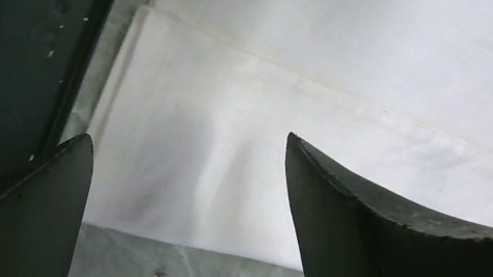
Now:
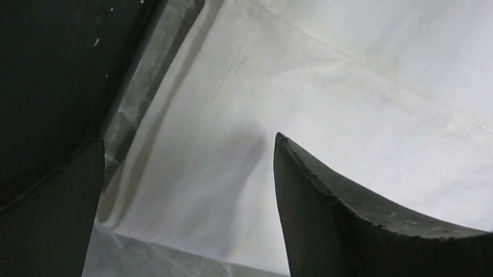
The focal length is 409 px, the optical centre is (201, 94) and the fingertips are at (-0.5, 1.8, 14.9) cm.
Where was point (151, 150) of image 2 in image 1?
[99, 144]
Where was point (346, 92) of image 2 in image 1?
[262, 87]
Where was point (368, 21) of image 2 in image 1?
[272, 28]
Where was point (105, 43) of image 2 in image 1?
[57, 54]
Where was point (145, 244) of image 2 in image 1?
[105, 232]
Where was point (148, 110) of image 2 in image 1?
[96, 109]
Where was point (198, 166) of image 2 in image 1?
[143, 157]
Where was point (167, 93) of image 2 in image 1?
[110, 95]
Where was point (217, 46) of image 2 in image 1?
[146, 53]
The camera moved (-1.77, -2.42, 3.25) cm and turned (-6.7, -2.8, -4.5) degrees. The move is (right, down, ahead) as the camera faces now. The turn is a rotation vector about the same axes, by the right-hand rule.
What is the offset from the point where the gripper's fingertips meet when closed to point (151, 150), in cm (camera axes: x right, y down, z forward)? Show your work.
Same point in image 1: (99, 144)
Lens distortion: small
Corrected for the turn = (99, 144) rotated by (6.7, 2.8, 4.5) degrees = (119, 88)
Disparity in y = 88 - 150 = -62 px
Pixels from centre = 88 - 94 = -6 px
Depth = (focal length * move down - pixels from centre * move ahead) / disparity = (409 * (-2.42) - (-6) * 3.25) / (-62) = (-989.78 - (-19.5)) / (-62) = -970.28 / (-62) = 15.6 cm
Right of the camera = (x - centre x) * depth / focal length = (151 - 201) * 15.6 / 409 = -1.9 cm
Down from the camera = (y - centre y) * depth / focal length = (150 - 94) * 15.6 / 409 = 2.1 cm
Offset = (right, down, depth) - fingertips = (-1.9, 2.1, 15.6) - (-0.5, 1.8, 14.9) = (-1.4, 0.3, 0.7) cm
Between the fingers? yes
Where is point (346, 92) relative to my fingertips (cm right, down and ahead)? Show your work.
Same point in image 1: (262, 87)
Lens distortion: small
Corrected for the turn = (262, 87) rotated by (6.7, 2.8, 4.5) degrees = (285, 44)
Disparity in x = 285 - 346 = -61 px
Pixels from centre = 285 - 201 = 84 px
Depth = (focal length * move right - pixels from centre * move ahead) / disparity = (409 * (-1.77) - 84 * 3.25) / (-61) = (-723.93 - 273) / (-61) = -996.93 / (-61) = 16.3 cm
Right of the camera = (x - centre x) * depth / focal length = (346 - 201) * 16.3 / 409 = 5.8 cm
Down from the camera = (y - centre y) * depth / focal length = (92 - 94) * 16.3 / 409 = -0.1 cm
Offset = (right, down, depth) - fingertips = (5.8, -0.1, 16.3) - (-0.5, 1.8, 14.9) = (6.3, -1.9, 1.4) cm
Between the fingers? no
